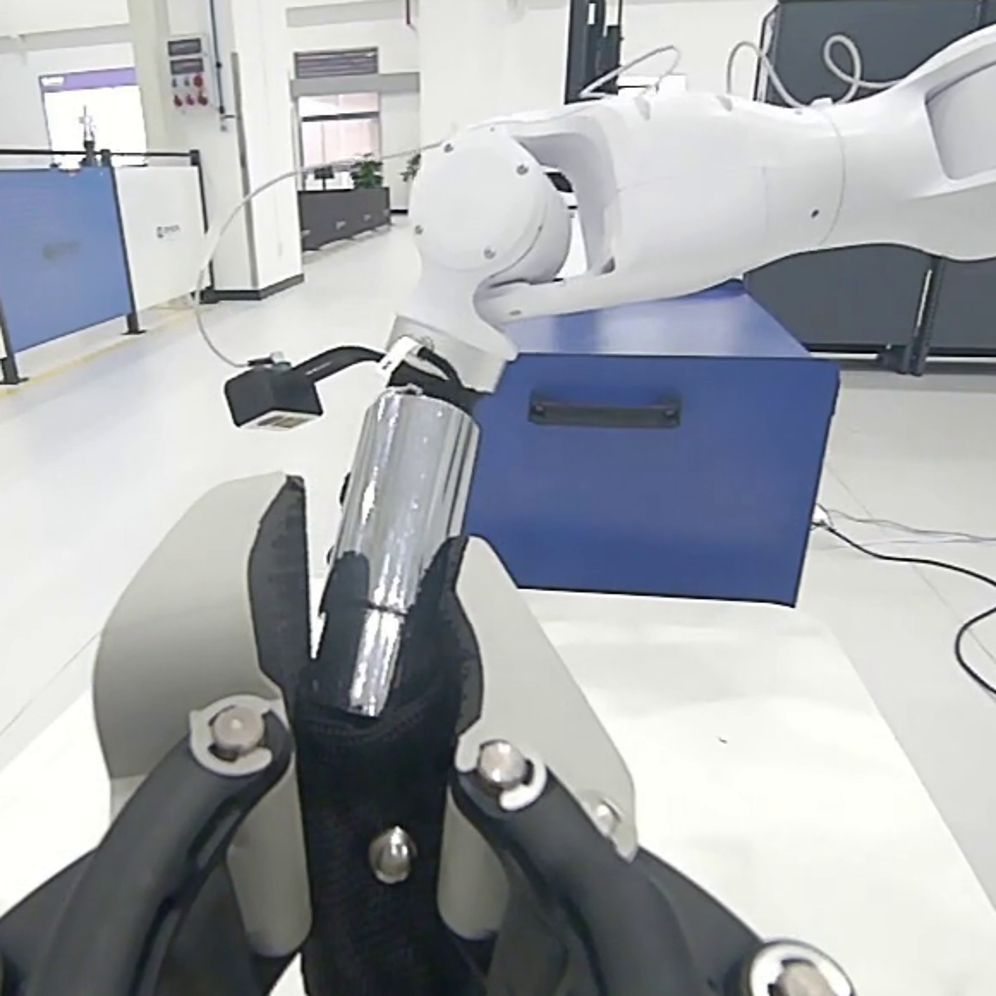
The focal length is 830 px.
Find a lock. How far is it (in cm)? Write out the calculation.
Position in the image: (400, 521)
Edge pixels: (335, 541), (431, 561)
Apparent size = √((431 − 335)² + (561 − 541)²) = 98 px
Physical size ≈ 1.6 cm
Depth = focal length × physical size ÷ apparent size = 830 × 1.6 ÷ 98 = 13.6 cm
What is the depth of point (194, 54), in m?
5.370
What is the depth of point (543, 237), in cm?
45.5
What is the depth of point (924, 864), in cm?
46.3
